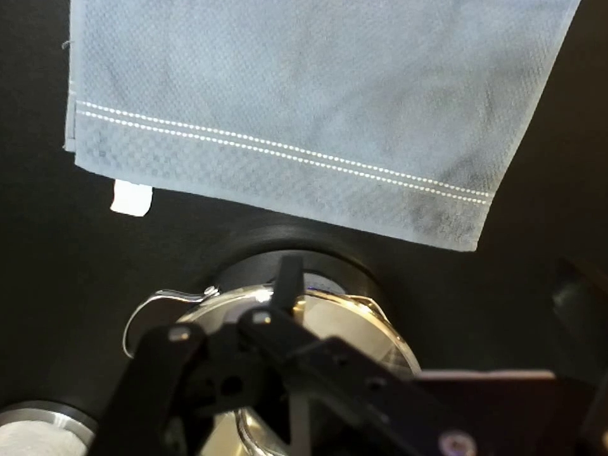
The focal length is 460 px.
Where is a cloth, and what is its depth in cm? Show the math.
Pixel: (332, 111)
Opposite edges: (66, 125), (526, 125)
Span in the image = 526 - 66 = 460 px
True span ~ 43.5 cm
Distance from the camera = focal length * true span / span in the image = 460 * 43.5 / 460 = 43.5 cm
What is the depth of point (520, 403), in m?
0.09
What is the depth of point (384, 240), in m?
0.48
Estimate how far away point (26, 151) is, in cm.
44.8
